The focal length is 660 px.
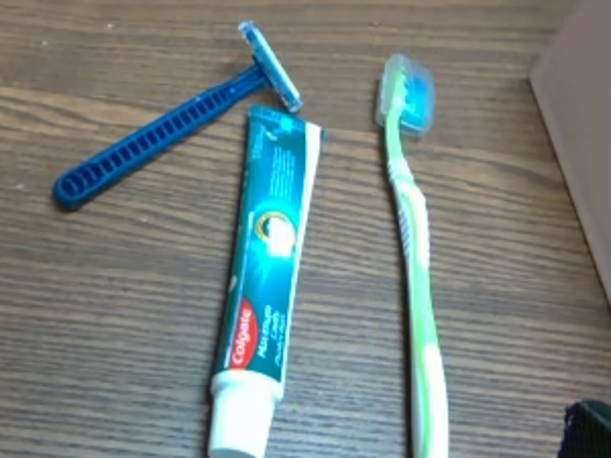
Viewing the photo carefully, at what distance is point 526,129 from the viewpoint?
12.56 inches

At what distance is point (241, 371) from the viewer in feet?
0.649

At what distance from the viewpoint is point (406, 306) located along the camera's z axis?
0.247 m

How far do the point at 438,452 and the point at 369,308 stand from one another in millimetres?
54

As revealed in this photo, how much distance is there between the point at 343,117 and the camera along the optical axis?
11.61 inches

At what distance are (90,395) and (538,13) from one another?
0.316 metres

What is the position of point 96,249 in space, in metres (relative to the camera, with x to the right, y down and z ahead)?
(-0.074, 0.007, 0.229)

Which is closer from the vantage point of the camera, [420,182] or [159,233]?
[159,233]

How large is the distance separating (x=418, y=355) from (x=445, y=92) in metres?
0.142

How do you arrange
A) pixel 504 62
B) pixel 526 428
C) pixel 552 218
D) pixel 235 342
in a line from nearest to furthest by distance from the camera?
pixel 235 342 → pixel 526 428 → pixel 552 218 → pixel 504 62

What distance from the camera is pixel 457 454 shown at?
0.220 meters

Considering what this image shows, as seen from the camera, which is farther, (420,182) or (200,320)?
(420,182)

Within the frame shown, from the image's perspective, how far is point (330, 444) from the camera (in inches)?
8.34

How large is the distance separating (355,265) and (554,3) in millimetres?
235

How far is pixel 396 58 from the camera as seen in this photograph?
12.69 inches

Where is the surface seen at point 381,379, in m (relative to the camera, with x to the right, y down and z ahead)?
(0.025, 0.050, 0.229)

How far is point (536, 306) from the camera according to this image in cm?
26.2

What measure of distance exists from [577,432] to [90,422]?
5.72 inches

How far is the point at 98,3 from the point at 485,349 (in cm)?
22.7

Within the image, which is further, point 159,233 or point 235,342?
point 159,233

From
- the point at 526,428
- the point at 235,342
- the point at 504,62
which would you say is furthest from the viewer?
the point at 504,62

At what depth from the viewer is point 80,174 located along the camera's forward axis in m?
0.237

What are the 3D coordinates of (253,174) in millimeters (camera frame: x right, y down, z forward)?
(-20, -21, 250)
